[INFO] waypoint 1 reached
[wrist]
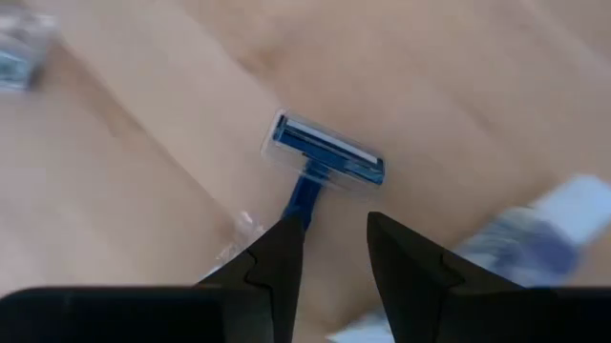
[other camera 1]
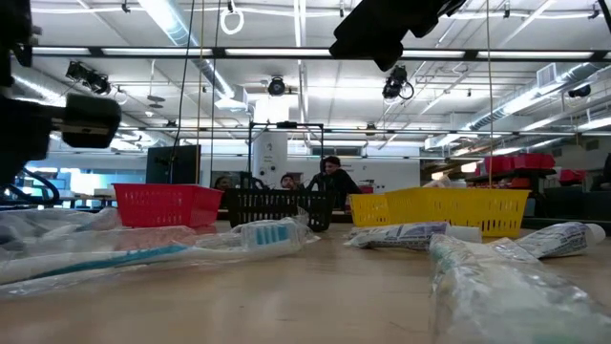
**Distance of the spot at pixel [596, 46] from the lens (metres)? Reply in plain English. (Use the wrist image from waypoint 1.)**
Looking through the camera, the spot at pixel [596, 46] is about 0.110 m away.

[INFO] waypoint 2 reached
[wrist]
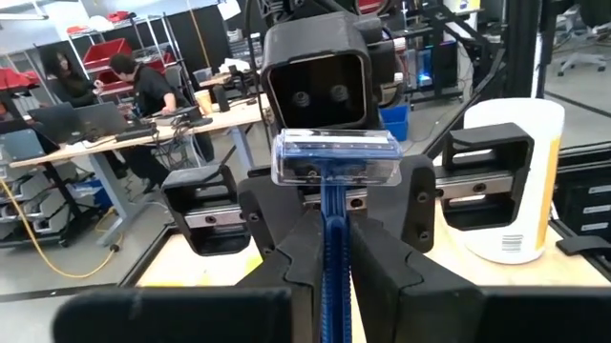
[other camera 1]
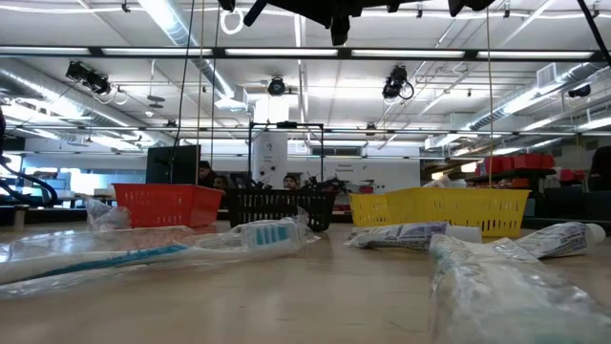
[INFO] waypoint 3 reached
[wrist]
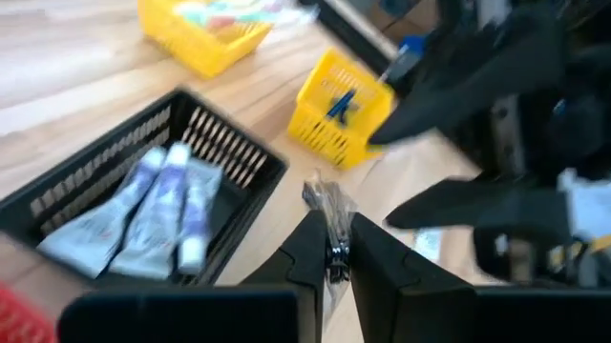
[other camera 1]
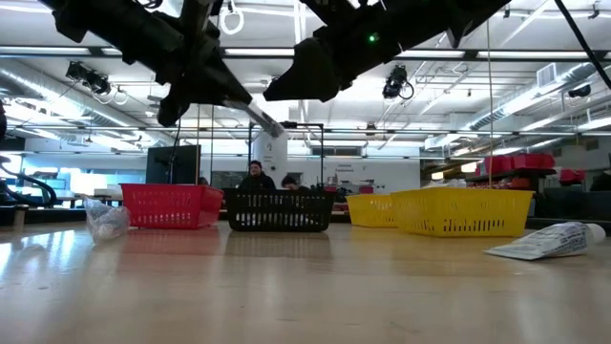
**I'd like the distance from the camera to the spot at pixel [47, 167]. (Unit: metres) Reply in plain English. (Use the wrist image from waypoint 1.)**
Relative to the camera, the spot at pixel [47, 167] sits at a depth of 0.129 m.

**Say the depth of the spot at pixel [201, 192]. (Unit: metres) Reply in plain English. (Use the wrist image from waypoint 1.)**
Relative to the camera, the spot at pixel [201, 192] sits at a depth of 0.122 m.

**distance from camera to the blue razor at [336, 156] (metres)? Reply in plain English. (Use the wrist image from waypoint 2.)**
From the lens, the blue razor at [336, 156] is about 0.094 m away.

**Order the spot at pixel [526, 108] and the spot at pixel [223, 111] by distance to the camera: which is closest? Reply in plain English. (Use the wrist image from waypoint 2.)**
Of the spot at pixel [526, 108] and the spot at pixel [223, 111], the lower depth value goes to the spot at pixel [526, 108].

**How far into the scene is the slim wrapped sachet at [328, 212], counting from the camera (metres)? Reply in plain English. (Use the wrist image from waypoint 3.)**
Along the camera's viewing axis, the slim wrapped sachet at [328, 212] is 0.106 m out.

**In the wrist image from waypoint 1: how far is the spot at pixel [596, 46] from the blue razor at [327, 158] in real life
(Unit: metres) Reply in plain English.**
The Euclidean distance from the blue razor at [327, 158] to the spot at pixel [596, 46] measures 0.104 m.

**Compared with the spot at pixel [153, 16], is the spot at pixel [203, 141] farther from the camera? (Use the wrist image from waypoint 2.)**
no

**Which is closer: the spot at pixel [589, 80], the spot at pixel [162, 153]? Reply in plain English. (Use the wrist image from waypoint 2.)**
Between the spot at pixel [589, 80] and the spot at pixel [162, 153], the one closer to the camera is the spot at pixel [162, 153].

